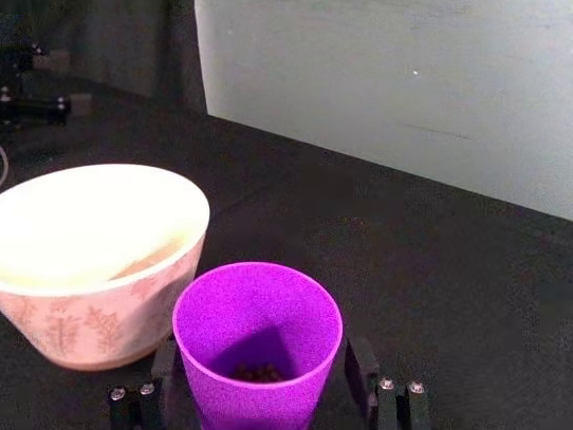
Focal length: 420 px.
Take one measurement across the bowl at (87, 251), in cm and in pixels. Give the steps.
Actual size ≈ 12.9 cm
Edges: (17, 328), (176, 174)
Apparent size = √((176 - 17)² + (328 - 174)²) = 221 px
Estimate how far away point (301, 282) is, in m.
0.156
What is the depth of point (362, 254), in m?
0.334
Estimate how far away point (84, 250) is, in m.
0.294
